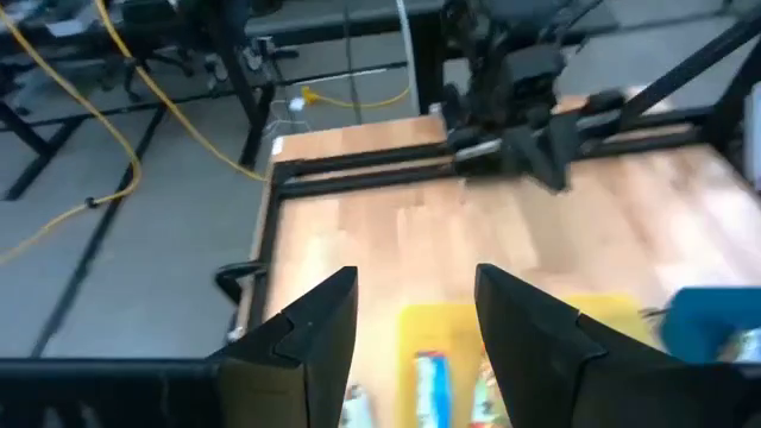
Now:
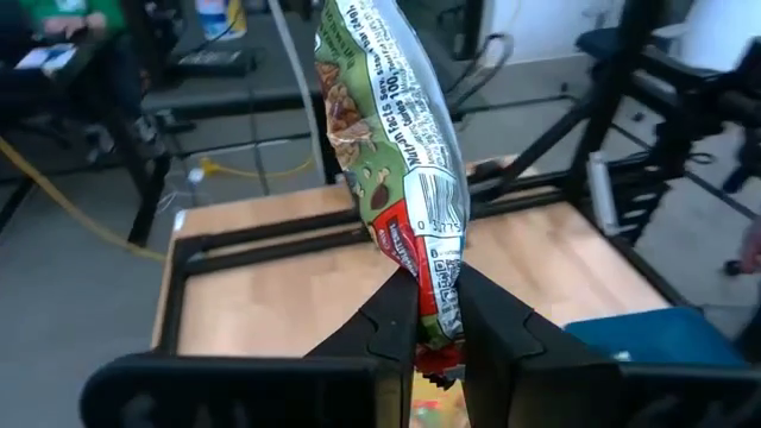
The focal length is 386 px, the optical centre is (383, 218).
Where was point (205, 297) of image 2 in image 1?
[297, 220]
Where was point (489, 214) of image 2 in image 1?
[600, 154]
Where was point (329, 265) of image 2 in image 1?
[416, 199]
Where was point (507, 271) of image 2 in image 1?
[613, 222]
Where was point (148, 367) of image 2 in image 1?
on the gripper
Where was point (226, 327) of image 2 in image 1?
[314, 249]
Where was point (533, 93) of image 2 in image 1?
[682, 9]
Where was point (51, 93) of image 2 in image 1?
[177, 21]
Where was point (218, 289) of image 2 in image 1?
[309, 213]
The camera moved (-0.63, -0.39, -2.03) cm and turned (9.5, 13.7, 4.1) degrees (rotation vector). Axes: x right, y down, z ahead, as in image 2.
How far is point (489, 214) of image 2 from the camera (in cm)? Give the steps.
Same point in image 1: (600, 154)
Lens distortion: small
Corrected for the turn = (600, 154) rotated by (-9.5, -13.7, -4.1) degrees = (487, 211)
Disparity in y = 211 − 214 = -3 px, too small to triangulate
Depth by eye ≈ 75.6 cm
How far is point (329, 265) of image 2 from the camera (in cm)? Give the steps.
Same point in image 1: (416, 199)
Lens distortion: small
Corrected for the turn = (416, 199) rotated by (-9.5, -13.7, -4.1) degrees = (324, 265)
Disparity in x = 324 − 329 = -5 px, too small to triangulate
Depth by eye ≈ 64.1 cm
